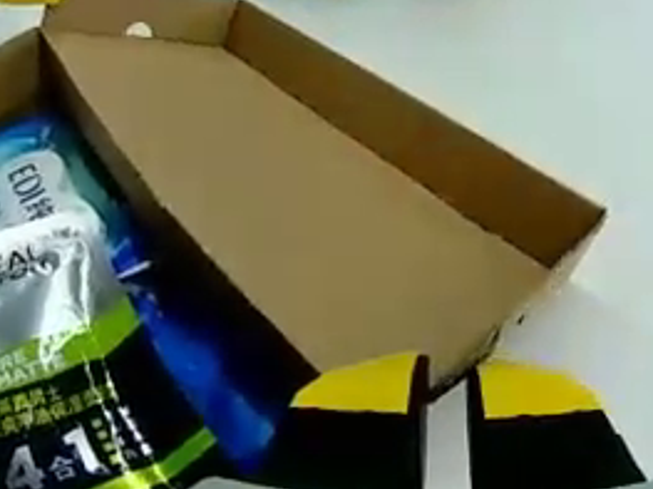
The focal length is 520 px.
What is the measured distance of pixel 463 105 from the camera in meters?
0.349

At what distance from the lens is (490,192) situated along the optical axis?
0.251 metres

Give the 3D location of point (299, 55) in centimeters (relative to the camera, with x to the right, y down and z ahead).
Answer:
(-2.0, -11.8, 31.9)

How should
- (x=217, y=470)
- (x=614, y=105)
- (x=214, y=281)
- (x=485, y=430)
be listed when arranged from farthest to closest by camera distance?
1. (x=614, y=105)
2. (x=214, y=281)
3. (x=217, y=470)
4. (x=485, y=430)

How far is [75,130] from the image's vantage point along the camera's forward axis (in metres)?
0.271

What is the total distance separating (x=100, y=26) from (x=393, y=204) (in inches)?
8.65

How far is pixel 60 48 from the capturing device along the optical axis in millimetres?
262

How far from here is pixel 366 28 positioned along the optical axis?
0.425 metres

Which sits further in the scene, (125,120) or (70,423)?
(125,120)

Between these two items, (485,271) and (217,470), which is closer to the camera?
(217,470)

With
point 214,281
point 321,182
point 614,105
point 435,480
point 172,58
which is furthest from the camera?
point 614,105

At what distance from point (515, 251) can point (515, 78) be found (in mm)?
191

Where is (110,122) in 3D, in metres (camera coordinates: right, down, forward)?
(-0.101, -0.049, 0.221)

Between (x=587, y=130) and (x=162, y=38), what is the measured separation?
12.07 inches

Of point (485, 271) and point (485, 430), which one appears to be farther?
point (485, 271)

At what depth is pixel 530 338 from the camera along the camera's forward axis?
23.3 cm

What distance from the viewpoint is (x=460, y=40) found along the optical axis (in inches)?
16.12

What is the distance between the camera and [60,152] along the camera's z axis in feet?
0.894

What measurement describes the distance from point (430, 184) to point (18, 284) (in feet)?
0.683

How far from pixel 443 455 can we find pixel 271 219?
4.65 inches

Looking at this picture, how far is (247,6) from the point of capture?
13.65 inches

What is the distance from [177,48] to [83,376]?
0.242m

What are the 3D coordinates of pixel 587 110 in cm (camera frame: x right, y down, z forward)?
(19.0, -9.5, 34.0)
